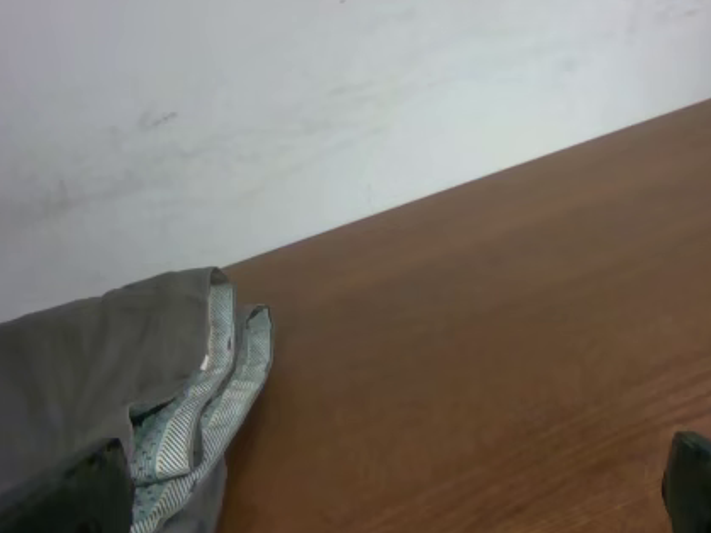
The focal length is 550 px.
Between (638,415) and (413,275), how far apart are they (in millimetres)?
243

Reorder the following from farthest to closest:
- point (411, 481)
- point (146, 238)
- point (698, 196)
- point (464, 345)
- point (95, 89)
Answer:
point (146, 238) → point (95, 89) → point (698, 196) → point (464, 345) → point (411, 481)

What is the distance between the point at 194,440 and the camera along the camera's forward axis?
1.076 ft

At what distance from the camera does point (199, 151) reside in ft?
1.898

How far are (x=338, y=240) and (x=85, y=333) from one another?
270 millimetres

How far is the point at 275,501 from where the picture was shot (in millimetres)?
323

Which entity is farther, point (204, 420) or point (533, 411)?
point (204, 420)

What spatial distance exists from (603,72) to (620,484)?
1.738ft

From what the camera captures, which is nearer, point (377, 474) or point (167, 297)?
point (377, 474)

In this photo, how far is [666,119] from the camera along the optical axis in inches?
25.85

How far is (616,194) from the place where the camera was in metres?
0.528

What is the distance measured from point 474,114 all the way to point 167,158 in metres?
0.335

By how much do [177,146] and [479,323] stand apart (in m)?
0.355

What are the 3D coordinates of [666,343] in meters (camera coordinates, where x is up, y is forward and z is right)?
(-0.049, 0.335, 0.199)

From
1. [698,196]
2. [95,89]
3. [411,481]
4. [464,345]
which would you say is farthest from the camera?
[95,89]

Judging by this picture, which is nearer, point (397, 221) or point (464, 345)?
point (464, 345)

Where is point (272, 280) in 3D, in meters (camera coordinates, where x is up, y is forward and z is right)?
(-0.015, 0.574, -0.084)

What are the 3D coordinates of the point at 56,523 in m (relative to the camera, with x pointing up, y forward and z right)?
(-0.035, 0.079, -0.041)

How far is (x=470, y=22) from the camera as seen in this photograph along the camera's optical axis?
58.0 centimetres

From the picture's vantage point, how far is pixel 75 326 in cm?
43.8

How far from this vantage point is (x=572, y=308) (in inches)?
15.59

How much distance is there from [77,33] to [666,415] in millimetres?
560

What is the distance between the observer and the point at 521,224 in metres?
0.527
